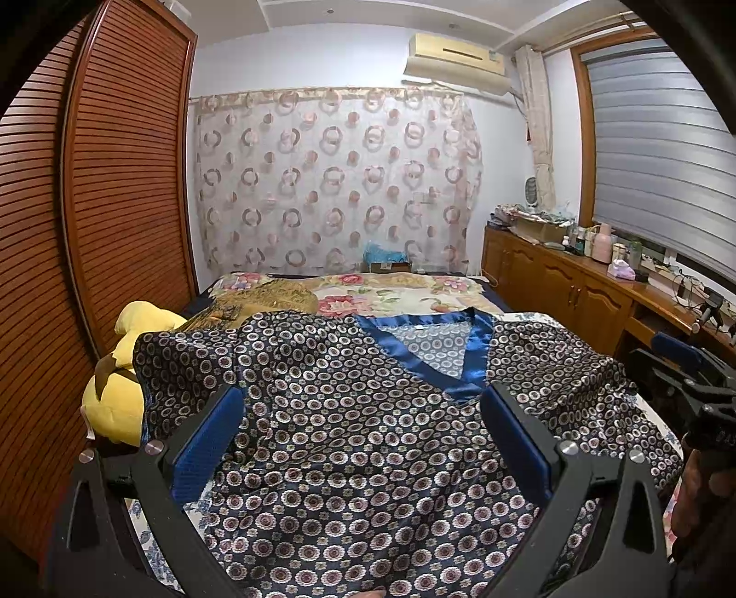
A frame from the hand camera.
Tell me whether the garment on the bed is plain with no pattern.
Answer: No, it is covered in a repeating pattern of round motifs.
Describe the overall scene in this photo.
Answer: A dark patterned garment with a shiny blue V-shaped neckline is spread out on a bed in a bedroom, with dark gripper jaws with blue pads in the foreground. Reddish-brown louvered doors and a yellow plush item are on the left, and a wooden cabinet topped with assorted items runs along the right under a window with a blind. A sheer curtain with a circle pattern hangs on the far wall, near a cream air conditioner.
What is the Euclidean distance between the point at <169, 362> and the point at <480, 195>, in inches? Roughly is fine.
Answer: 95
